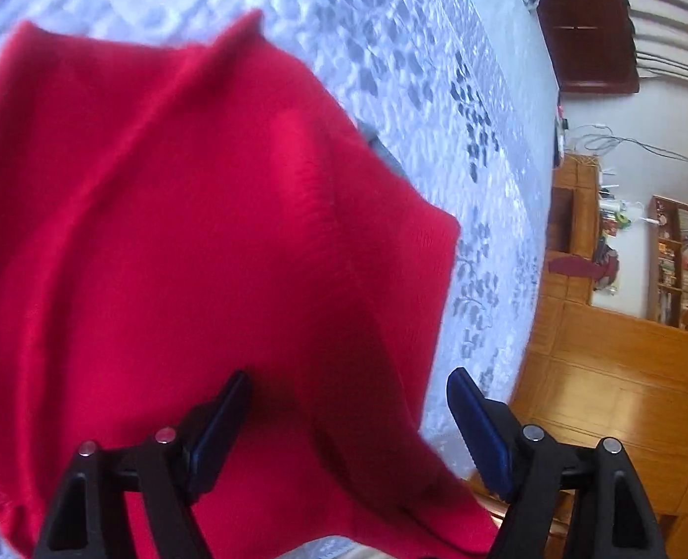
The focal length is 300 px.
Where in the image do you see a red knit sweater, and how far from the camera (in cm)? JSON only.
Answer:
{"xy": [177, 250], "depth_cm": 9.5}

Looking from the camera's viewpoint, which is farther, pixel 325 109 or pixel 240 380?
pixel 325 109

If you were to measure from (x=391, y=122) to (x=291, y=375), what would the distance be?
0.194 m

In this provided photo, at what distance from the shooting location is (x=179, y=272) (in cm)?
9.6

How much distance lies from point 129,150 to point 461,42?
0.429 m

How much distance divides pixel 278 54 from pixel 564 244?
226.0 cm

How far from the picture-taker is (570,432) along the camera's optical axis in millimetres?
1258

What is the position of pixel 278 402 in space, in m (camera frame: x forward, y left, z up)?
(0.125, 0.030, -0.055)

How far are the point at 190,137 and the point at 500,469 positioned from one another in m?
0.147

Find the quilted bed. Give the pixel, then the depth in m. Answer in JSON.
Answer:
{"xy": [399, 54], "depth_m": 0.207}

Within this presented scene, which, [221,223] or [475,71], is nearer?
[221,223]

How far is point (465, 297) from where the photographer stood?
0.373 metres

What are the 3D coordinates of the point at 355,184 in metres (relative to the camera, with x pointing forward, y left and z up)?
(0.155, -0.006, 0.050)

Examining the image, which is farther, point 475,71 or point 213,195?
point 475,71

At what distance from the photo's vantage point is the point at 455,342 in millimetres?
366

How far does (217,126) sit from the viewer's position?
98 mm

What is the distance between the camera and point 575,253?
1.580m

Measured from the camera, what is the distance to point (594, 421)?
1.188 m

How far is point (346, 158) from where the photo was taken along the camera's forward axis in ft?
0.489
